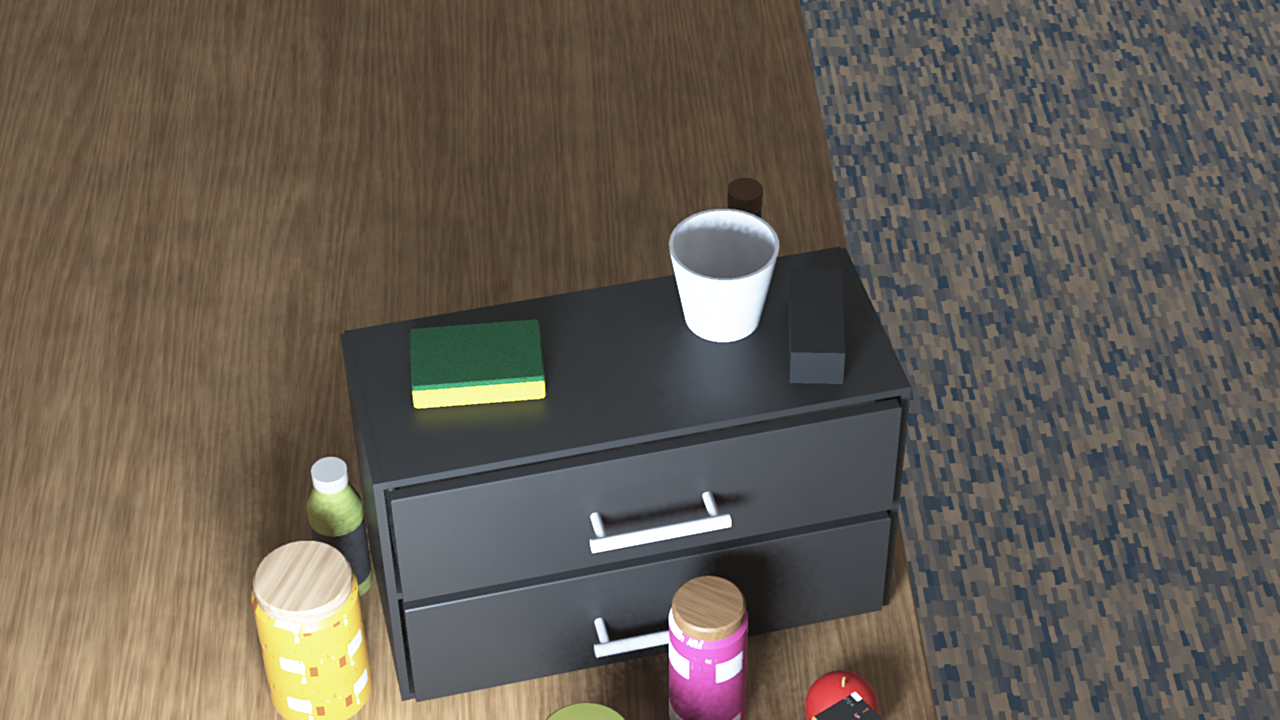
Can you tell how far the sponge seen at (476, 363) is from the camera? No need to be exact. About 1.8 metres
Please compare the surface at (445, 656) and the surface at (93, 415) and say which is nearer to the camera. The surface at (445, 656)
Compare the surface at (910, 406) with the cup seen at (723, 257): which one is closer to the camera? The cup seen at (723, 257)
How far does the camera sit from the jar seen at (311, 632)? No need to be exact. About 1.8 metres
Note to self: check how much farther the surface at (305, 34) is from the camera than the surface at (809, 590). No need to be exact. About 0.7 metres
